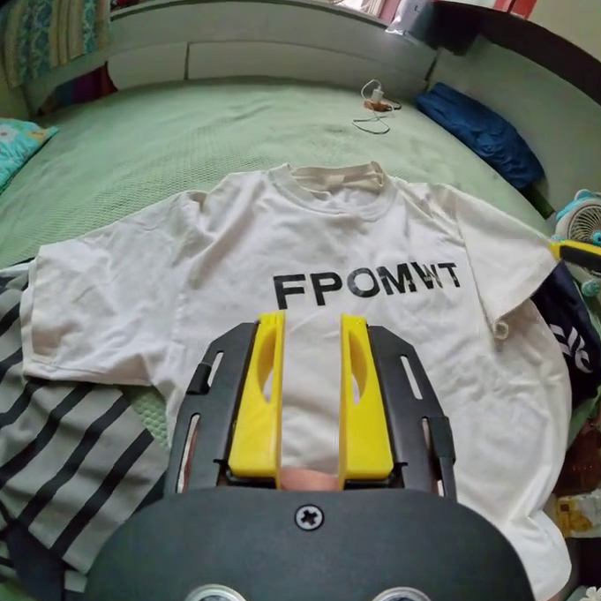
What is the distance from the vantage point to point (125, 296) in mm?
252

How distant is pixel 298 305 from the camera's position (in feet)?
0.944

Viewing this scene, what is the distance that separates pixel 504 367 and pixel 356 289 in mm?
254

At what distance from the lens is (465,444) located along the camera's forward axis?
8.75 inches

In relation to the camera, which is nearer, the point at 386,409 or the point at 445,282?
the point at 386,409

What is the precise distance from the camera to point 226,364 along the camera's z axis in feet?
0.298

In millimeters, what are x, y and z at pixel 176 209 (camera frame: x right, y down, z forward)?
(-174, -130, 316)

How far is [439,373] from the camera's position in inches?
10.44

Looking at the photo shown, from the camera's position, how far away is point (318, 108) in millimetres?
740

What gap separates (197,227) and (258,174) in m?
0.160

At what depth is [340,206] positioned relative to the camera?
393mm

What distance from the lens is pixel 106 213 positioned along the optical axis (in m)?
0.318

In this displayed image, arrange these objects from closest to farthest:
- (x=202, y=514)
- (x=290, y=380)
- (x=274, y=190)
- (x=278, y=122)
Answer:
(x=202, y=514), (x=290, y=380), (x=274, y=190), (x=278, y=122)

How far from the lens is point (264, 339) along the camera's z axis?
104mm

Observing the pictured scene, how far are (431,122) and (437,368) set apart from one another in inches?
52.53

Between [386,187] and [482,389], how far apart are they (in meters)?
0.408

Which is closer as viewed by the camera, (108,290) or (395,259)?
(108,290)

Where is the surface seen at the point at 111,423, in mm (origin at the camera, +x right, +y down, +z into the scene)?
(-166, 99, 160)

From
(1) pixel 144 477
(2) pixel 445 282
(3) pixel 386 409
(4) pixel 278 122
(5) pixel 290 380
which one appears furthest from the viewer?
(4) pixel 278 122

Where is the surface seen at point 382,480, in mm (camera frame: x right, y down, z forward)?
(23, 51, 56)

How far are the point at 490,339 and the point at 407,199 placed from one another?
0.309 m

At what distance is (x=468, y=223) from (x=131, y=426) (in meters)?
0.605

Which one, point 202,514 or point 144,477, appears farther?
point 144,477
